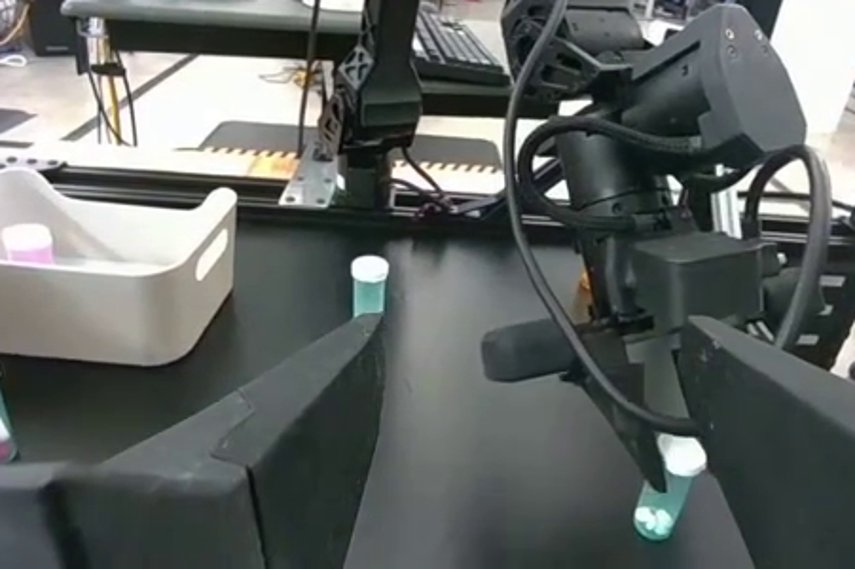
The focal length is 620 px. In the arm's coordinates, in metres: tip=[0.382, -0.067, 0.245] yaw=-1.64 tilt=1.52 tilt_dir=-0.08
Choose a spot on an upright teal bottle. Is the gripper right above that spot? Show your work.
Upright teal bottle: pixel (677, 484)
Where the gripper would land: below the image
Gap right in the image ≈ 0.119 m
Gap up in the image ≈ 0.156 m
Image right, in the arm's axes = (cos(yaw), sin(yaw)) = (cos(-1.64), sin(-1.64)) = (-0.069, -0.998)
Image up, in the arm's axes = (-sin(yaw), cos(yaw)) = (0.998, -0.069)
Move = gap right * image right + gap up * image up = 0.119 * (-0.069, -0.998) + 0.156 * (0.998, -0.069) = (0.147, -0.130) m
New position = tip + move = (0.382, -0.067) + (0.147, -0.130) = (0.529, -0.197) m
Length of the move = sqrt(0.147^2 + (-0.130)^2) = 0.196 m
Lined up (within 0.02 m)? 0.196 >= 0.02, so no
